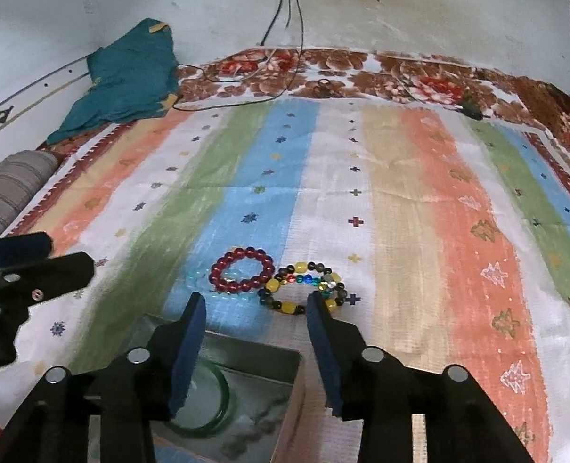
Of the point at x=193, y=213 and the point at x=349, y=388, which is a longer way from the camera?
the point at x=193, y=213

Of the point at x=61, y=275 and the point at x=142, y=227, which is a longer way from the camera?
the point at x=142, y=227

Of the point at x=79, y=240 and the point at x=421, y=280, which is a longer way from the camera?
the point at x=79, y=240

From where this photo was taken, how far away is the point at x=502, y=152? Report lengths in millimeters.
500mm

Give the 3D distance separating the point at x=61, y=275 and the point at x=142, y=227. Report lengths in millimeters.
315mm

